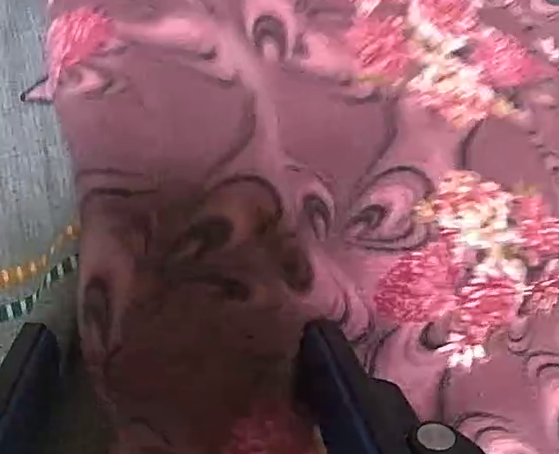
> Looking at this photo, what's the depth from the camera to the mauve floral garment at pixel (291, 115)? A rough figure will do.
Looks like 0.13 meters.
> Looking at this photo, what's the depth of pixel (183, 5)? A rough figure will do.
Looks like 0.13 meters.
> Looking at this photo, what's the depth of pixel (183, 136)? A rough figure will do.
Looks like 0.11 meters.
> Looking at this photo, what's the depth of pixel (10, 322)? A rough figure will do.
Looks like 0.12 meters.
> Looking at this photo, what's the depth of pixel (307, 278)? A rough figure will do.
Looks like 0.12 meters.
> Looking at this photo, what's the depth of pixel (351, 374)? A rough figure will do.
Looks like 0.09 meters.
